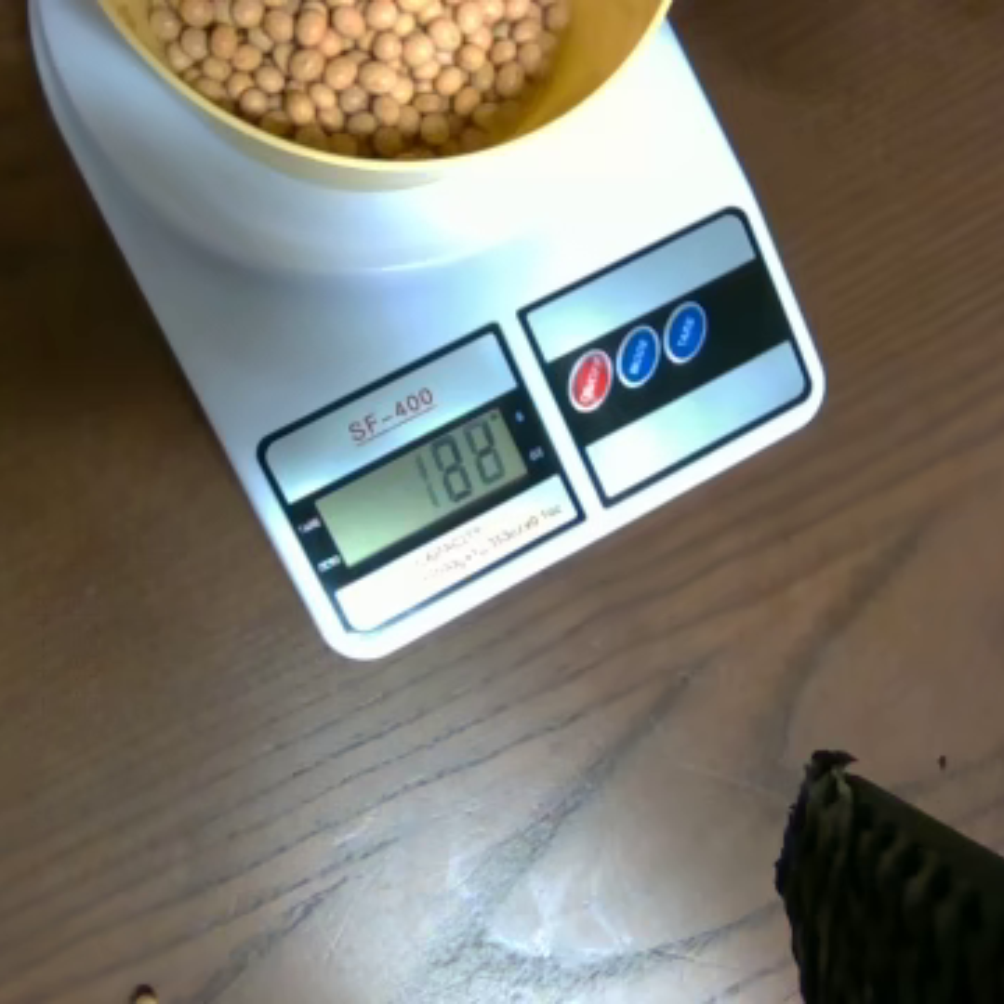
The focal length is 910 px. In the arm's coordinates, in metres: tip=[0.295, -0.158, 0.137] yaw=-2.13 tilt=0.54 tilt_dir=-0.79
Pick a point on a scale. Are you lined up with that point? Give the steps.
Scale: at (497, 350)
Spot straight below the gripper: (309, 669)
Offset right in the image ≈ 0.044 m
Offset up in the image ≈ 0.081 m
Image right, in the arm's axes = (cos(yaw), sin(yaw)) = (cos(-2.13), sin(-2.13)) = (-0.531, -0.848)
Image up, in the arm's axes = (-sin(yaw), cos(yaw)) = (0.848, -0.531)
Move = offset right × image right + offset up × image up = 0.044 × (-0.531, -0.848) + 0.081 × (0.848, -0.531) = (0.045, -0.080) m
Target = tip + move = (0.295, -0.158) + (0.045, -0.080) = (0.340, -0.238) m
Distance to move = √(0.045² + (-0.080)²) = 0.092 m
Lined up (within 0.02 m)? 0.092 ≥ 0.02, so no
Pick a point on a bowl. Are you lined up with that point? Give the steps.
Bowl: at (355, 171)
Spot straight below the gripper: (309, 669)
Offset right in the image ≈ 0.003 m
Offset up in the image ≈ 0.100 m
Image right, in the arm's axes = (cos(yaw), sin(yaw)) = (cos(-2.13), sin(-2.13)) = (-0.531, -0.848)
Image up, in the arm's axes = (-sin(yaw), cos(yaw)) = (0.848, -0.531)
Move = offset right × image right + offset up × image up = 0.003 × (-0.531, -0.848) + 0.100 × (0.848, -0.531) = (0.083, -0.056) m
Target = tip + move = (0.295, -0.158) + (0.083, -0.056) = (0.378, -0.214) m
Distance to move = √(0.083² + (-0.056)²) = 0.100 m
Lined up (within 0.02 m)? 0.100 ≥ 0.02, so no
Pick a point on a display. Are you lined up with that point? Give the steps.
Display: at (467, 461)
Spot straight below the gripper: (309, 669)
Offset right in the image ≈ 0.038 m
Offset up in the image ≈ 0.053 m
Image right, in the arm's axes = (cos(yaw), sin(yaw)) = (cos(-2.13), sin(-2.13)) = (-0.531, -0.848)
Image up, in the arm's axes = (-sin(yaw), cos(yaw)) = (0.848, -0.531)
Move = offset right × image right + offset up × image up = 0.038 × (-0.531, -0.848) + 0.053 × (0.848, -0.531) = (0.025, -0.060) m
Target = tip + move = (0.295, -0.158) + (0.025, -0.060) = (0.320, -0.218) m
Distance to move = √(0.025² + (-0.060)²) = 0.065 m
Lined up (within 0.02 m)? 0.065 ≥ 0.02, so no
